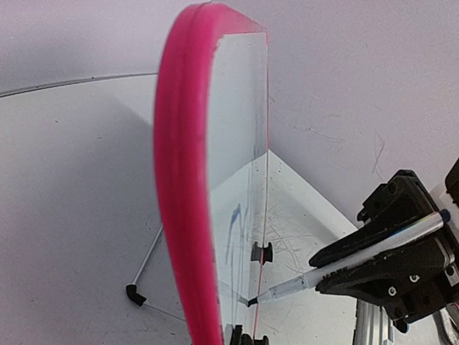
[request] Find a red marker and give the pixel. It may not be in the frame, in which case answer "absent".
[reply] absent
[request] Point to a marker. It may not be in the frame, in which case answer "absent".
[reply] (373, 252)
